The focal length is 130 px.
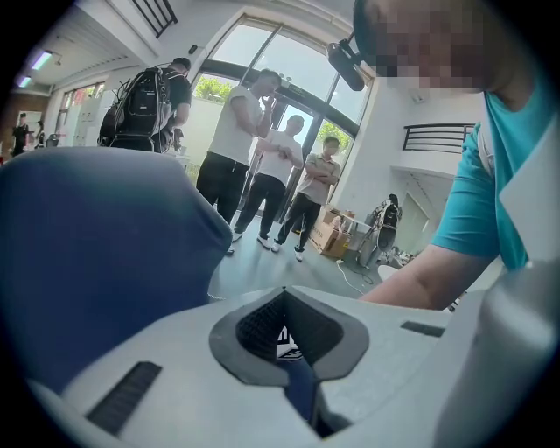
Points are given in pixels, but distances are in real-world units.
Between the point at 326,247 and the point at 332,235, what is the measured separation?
0.741 ft

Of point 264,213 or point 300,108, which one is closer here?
point 264,213

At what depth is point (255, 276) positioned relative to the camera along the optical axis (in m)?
1.168

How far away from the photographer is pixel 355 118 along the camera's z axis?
2.425 metres

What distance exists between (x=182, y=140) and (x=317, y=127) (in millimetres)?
2694

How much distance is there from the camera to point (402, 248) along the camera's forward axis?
4148 millimetres

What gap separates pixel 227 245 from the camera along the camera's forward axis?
34.0 cm

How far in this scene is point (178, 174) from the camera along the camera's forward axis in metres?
0.176

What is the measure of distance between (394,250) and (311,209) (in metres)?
4.609

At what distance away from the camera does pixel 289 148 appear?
1290 millimetres

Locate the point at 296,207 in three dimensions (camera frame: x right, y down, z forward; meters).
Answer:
(0.176, -0.166, 1.589)

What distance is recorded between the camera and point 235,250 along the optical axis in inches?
55.67

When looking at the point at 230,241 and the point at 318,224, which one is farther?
the point at 318,224

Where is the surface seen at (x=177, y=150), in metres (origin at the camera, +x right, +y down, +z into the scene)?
(-1.781, -1.204, 1.744)

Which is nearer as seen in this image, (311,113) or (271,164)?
(271,164)

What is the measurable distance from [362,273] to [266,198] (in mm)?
2073

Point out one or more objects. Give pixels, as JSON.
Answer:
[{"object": "black backpack", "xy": [141, 105]}]

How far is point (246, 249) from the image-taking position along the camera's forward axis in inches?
59.33
